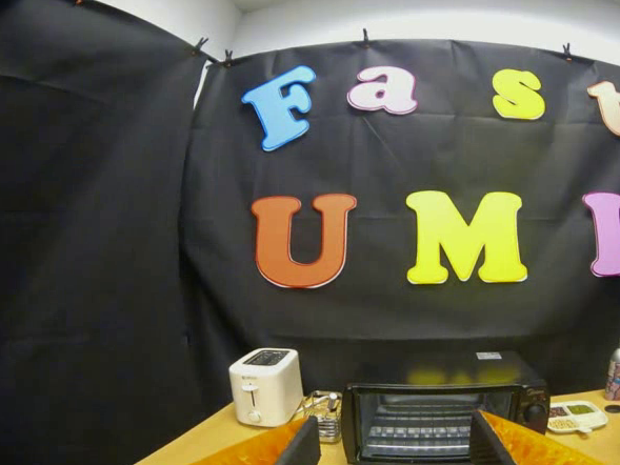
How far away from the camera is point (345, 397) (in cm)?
45.7

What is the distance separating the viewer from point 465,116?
3.036 ft

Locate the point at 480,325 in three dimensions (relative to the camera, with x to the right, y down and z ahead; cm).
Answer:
(46.1, 28.8, 80.1)

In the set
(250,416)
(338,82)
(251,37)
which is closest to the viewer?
(250,416)

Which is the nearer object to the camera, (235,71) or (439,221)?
(439,221)

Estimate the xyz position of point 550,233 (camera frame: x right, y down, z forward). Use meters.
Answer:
(0.683, -0.019, 0.793)

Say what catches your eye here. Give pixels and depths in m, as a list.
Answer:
- oven (434, 412): 0.554 m

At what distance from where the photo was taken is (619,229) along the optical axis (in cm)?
70.6

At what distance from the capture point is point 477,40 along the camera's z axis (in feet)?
3.162

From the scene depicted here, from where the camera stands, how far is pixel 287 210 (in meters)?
1.000

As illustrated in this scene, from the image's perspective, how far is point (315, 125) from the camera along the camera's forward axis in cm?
102.9

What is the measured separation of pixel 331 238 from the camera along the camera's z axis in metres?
0.958

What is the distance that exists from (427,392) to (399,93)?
38.52 inches

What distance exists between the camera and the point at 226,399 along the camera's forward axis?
0.969 m

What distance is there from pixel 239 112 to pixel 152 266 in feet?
2.073

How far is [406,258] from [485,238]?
0.240 m

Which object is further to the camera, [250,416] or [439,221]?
[439,221]

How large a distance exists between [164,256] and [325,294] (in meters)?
0.507
